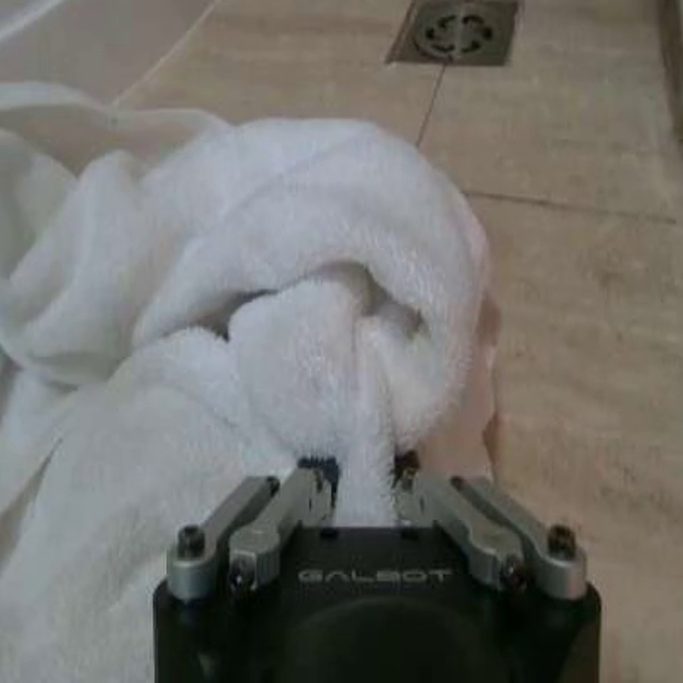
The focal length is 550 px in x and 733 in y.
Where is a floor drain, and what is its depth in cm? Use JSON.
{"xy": [449, 28], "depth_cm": 50.6}
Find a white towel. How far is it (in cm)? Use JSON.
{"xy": [102, 313], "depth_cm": 28.6}
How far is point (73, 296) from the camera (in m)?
0.290
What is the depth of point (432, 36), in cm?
50.4
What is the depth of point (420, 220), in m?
0.217
